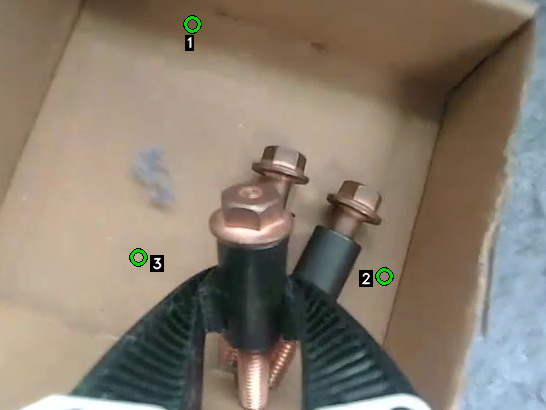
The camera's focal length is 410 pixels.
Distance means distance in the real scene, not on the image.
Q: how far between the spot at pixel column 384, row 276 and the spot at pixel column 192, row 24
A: about 0.123 m
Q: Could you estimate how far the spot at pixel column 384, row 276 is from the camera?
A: about 0.154 m
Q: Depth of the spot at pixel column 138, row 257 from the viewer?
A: about 0.151 m
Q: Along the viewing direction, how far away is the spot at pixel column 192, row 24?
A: about 0.163 m
